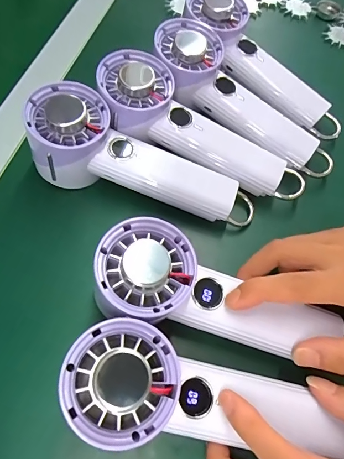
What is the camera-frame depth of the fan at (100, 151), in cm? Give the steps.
Edge pixels: (34, 91), (245, 226)
Actual size across the view ≈ 20.9 cm
Apparent size = √((245 − 34)² + (226 − 91)²) = 250 px
Focal length ≈ 340 px
Distance = focal length × actual size / apparent size = 340 × 20.9 / 250 = 28.4 cm
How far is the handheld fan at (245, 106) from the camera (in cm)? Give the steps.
Edge pixels: (167, 20), (316, 177)
Actual size across the view ≈ 20.0 cm
Apparent size = √((316 − 167)² + (177 − 20)²) = 216 px
Distance = focal length × actual size / apparent size = 340 × 20.0 / 216 = 31.5 cm
